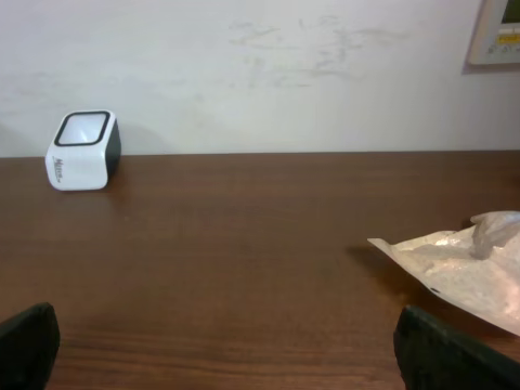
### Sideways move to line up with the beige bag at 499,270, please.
Looks like 0.230 m right.

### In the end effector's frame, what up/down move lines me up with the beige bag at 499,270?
It's 0.109 m down in the gripper's frame.

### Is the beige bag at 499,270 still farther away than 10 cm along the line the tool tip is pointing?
Yes.

